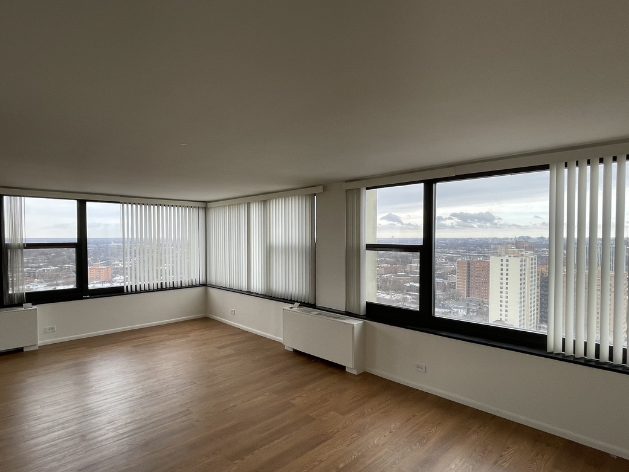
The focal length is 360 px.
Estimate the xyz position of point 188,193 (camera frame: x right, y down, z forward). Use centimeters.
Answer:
(-213, -71, 615)

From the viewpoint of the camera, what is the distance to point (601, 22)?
127cm

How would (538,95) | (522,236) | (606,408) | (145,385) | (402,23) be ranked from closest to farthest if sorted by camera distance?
(402,23), (538,95), (606,408), (522,236), (145,385)

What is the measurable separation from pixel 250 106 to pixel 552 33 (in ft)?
4.70

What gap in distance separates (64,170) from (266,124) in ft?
10.0

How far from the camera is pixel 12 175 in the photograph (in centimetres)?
445

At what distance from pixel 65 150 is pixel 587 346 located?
15.7 feet

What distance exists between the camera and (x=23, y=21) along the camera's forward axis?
1.24 metres

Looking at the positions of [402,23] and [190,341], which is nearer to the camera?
[402,23]

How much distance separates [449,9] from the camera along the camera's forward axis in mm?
1202

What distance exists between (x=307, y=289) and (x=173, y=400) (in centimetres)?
245

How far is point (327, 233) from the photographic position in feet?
17.0

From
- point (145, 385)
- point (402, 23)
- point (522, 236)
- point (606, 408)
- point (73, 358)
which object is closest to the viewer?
point (402, 23)

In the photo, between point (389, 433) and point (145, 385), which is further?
point (145, 385)

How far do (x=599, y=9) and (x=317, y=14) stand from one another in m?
0.90

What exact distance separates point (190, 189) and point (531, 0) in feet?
17.2

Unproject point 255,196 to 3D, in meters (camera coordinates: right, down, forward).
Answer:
(-1.03, -0.67, 6.32)

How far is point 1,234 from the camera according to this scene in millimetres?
5354

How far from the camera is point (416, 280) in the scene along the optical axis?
14.2 feet

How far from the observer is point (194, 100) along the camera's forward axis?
199 centimetres

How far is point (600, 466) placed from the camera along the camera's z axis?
106 inches

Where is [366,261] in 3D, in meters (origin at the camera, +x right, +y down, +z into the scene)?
(0.69, 0.35, 4.81)

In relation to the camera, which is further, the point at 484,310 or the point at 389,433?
the point at 484,310
